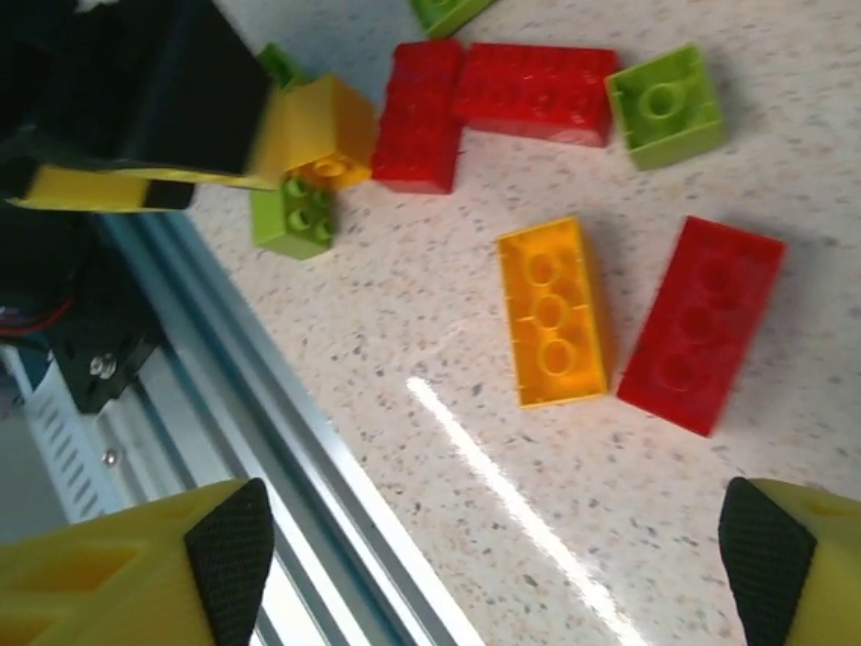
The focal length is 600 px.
<question>i need the depth for the green brick located at (669, 117)
(in centimeters) Number only.</question>
<answer>20.2</answer>
<question>i need the depth for the red lego located at (716, 290)
(in centimeters) Number only.</question>
<answer>18.5</answer>
<question>So if I just push forward from here, do I pass within 3 cm of the red lego located at (716, 290)?</question>
<answer>no</answer>
